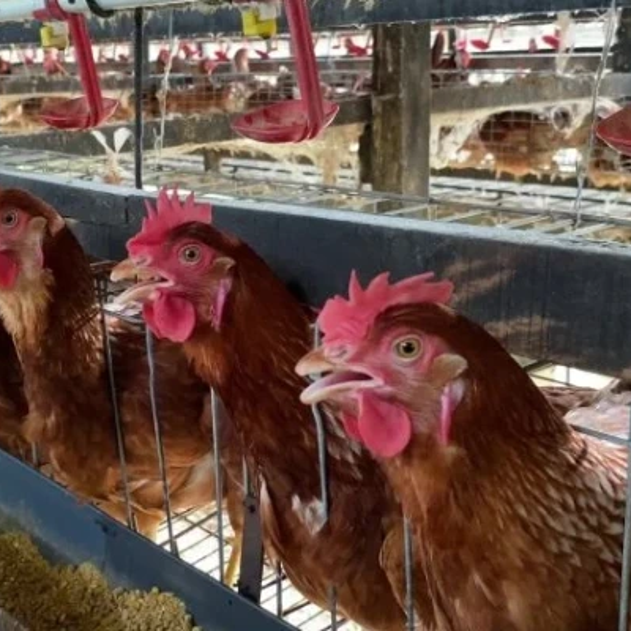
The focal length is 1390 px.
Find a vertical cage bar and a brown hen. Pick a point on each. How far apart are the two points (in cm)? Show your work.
Vertical cage bar: at (117, 417), depth: about 86.6 cm
Brown hen: at (79, 365), depth: about 84.8 cm
Offset across the image: about 4.0 cm
Depth offset = 86.6 - 84.8 = 1.8 cm
Total distance = sqrt(offset across the image^2 + depth offset^2) = sqrt(4.0^2 + 1.8^2) = 4.4 cm
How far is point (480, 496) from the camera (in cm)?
59.7
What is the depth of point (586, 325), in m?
0.579
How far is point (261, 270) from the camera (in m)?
0.705
